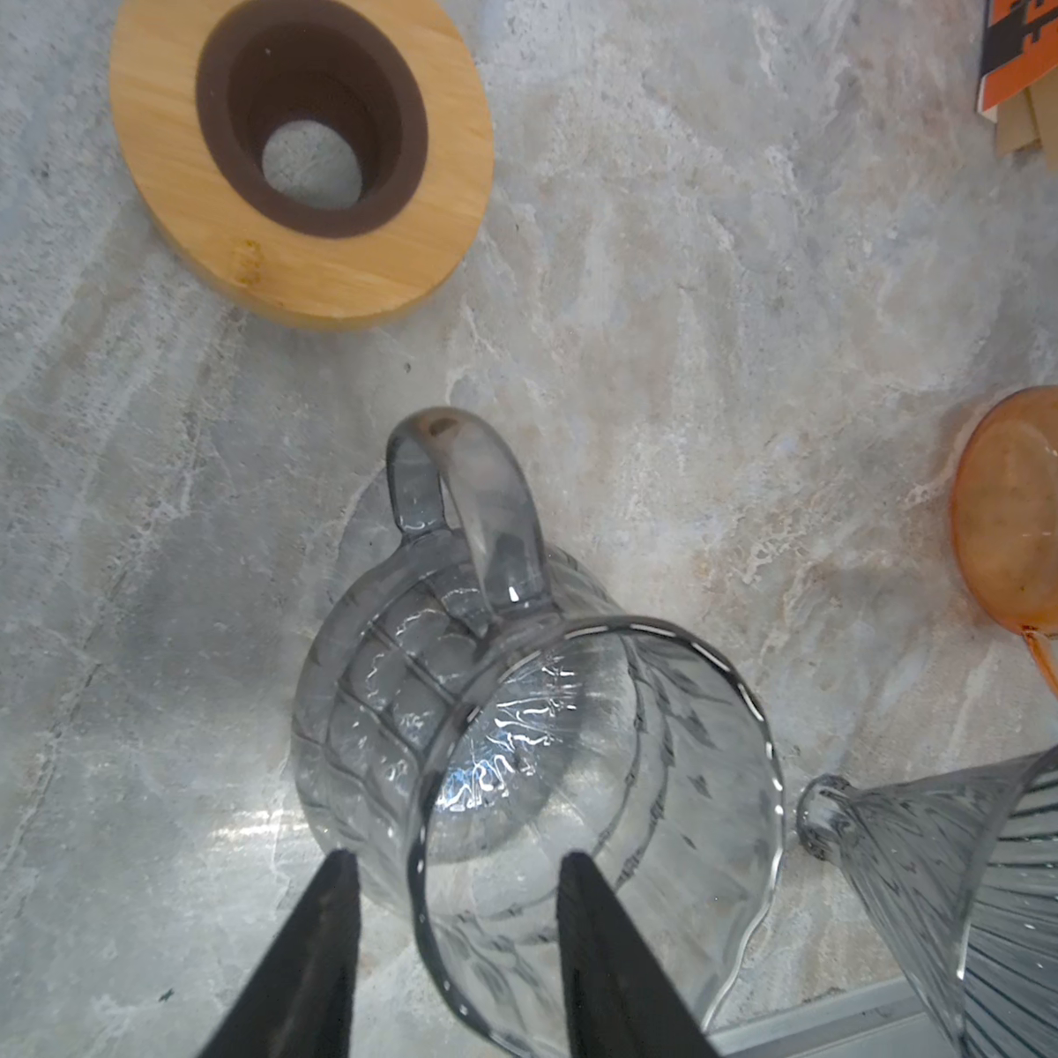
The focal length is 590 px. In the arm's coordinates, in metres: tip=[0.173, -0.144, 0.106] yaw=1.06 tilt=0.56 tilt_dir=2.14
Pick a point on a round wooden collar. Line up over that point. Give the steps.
Round wooden collar: pixel (216, 68)
Where the gripper would land: (368, 720)
Error right in the picture ≈ -0.045 m
Error up in the picture ≈ 0.165 m
Picture right, in the arm's axes = (cos(yaw), sin(yaw)) = (cos(1.06), sin(1.06)) = (0.489, 0.872)
Picture up, in the arm's axes = (-sin(yaw), cos(yaw)) = (-0.872, 0.489)
Move = error right · picture right + error up · picture up = -0.045 · (0.489, 0.872) + 0.165 · (-0.872, 0.489) = (-0.166, 0.041) m
New position = tip + move = (0.173, -0.144) + (-0.166, 0.041) = (0.007, -0.103) m
Distance to move = √((-0.166)² + 0.041²) = 0.171 m
Lined up before moving (within 0.02 m)? 0.171 ≥ 0.02, so no
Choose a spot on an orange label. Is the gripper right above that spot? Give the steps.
Orange label: pixel (1056, 34)
Where the gripper would land: (368, 720)
Error right in the picture ≈ 0.278 m
Error up in the picture ≈ 0.252 m
Picture right, in the arm's axes = (cos(yaw), sin(yaw)) = (cos(1.06), sin(1.06)) = (0.489, 0.872)
Picture up, in the arm's axes = (-sin(yaw), cos(yaw)) = (-0.872, 0.489)
Move = error right · picture right + error up · picture up = 0.278 · (0.489, 0.872) + 0.252 · (-0.872, 0.489) = (-0.084, 0.366) m
New position = tip + move = (0.173, -0.144) + (-0.084, 0.366) = (0.089, 0.222) m
Distance to move = √((-0.084)² + 0.366²) = 0.376 m
Lined up (within 0.02 m)? 0.376 ≥ 0.02, so no
